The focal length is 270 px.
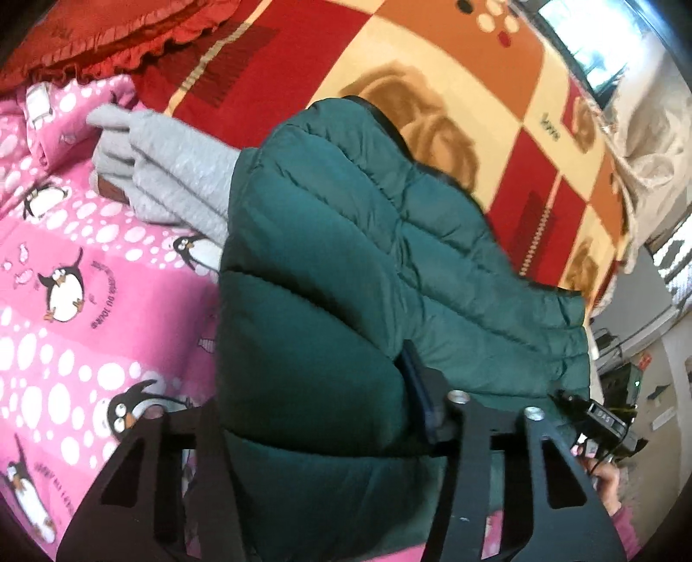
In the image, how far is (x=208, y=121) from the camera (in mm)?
209

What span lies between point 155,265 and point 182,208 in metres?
0.048

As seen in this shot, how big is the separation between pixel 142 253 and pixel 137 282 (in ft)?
0.096

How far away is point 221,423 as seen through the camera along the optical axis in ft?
0.227

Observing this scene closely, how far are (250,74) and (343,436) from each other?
0.315 metres

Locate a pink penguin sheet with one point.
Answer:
[65, 281]

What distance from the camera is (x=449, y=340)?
0.146 m

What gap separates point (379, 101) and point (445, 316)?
238 millimetres

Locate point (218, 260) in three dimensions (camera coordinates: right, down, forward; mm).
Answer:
(-94, -18, 187)

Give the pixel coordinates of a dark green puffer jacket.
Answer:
(346, 259)

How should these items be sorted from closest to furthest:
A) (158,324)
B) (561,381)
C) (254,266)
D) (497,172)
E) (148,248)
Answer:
(254,266) < (158,324) < (148,248) < (561,381) < (497,172)

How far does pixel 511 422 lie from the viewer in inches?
2.68

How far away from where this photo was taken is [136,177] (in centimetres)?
15.1

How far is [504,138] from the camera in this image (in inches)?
11.18

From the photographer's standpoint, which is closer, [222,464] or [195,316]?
[222,464]

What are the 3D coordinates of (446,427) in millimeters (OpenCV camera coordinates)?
(33, 45, 71)

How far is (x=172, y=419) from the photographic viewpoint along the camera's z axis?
69 millimetres

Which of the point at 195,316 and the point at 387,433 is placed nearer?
the point at 387,433

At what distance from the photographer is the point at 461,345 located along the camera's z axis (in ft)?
0.487
